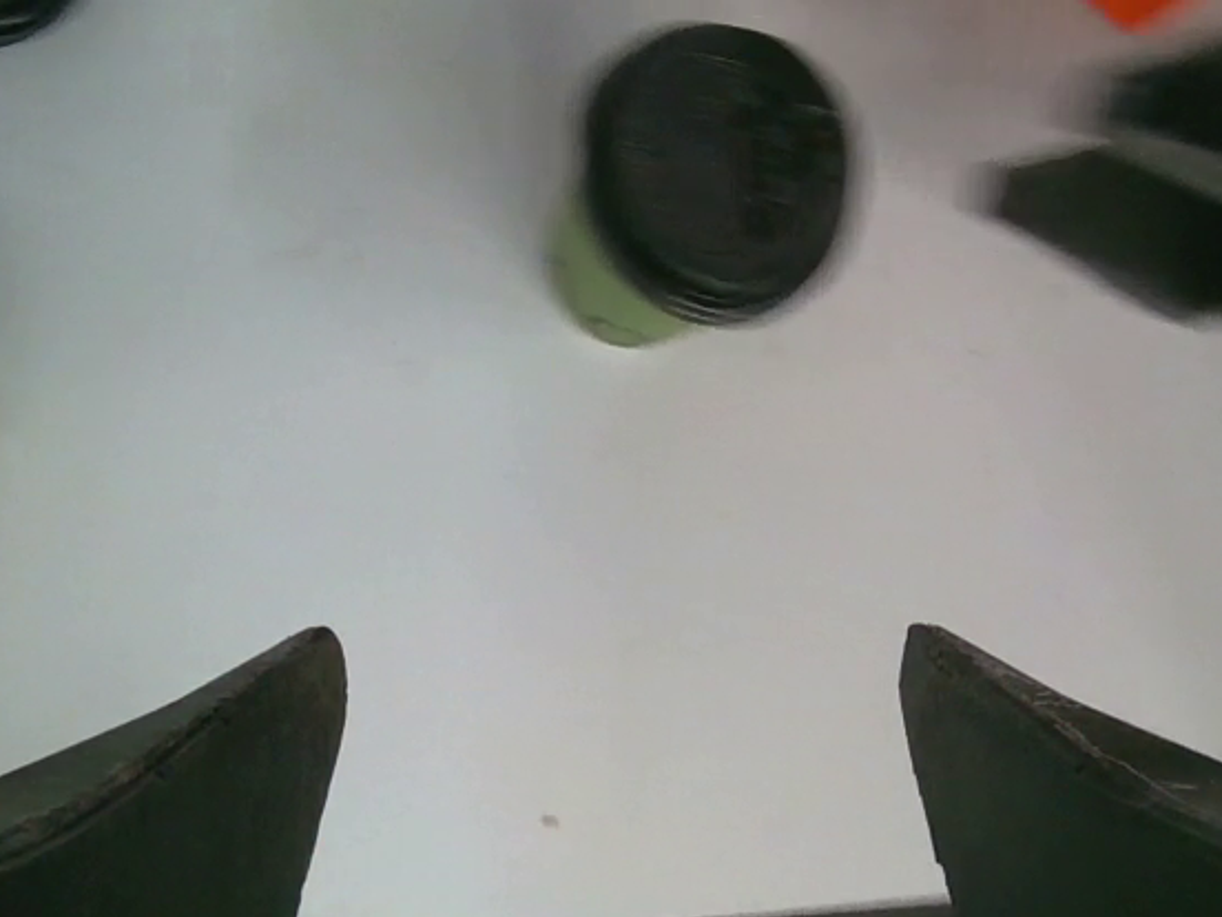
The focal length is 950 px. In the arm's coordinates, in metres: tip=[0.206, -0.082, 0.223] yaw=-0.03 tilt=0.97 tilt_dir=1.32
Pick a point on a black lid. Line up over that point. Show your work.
Black lid: pixel (713, 120)
Where the gripper would land: (447, 612)
Offset right in the image ≈ 0.060 m
Offset up in the image ≈ 0.144 m
Image right, in the arm's axes = (cos(yaw), sin(yaw)) = (cos(-0.03), sin(-0.03)) = (1.000, -0.030)
Image up, in the arm's axes = (-sin(yaw), cos(yaw)) = (0.030, 1.000)
Move = offset right × image right + offset up × image up = 0.060 × (1.000, -0.030) + 0.144 × (0.030, 1.000) = (0.064, 0.142) m
Target = tip + move = (0.206, -0.082) + (0.064, 0.142) = (0.270, 0.060) m
Distance to move = √(0.064² + 0.142²) = 0.156 m
Already lined up (within 0.02 m)? 0.156 ≥ 0.02, so no
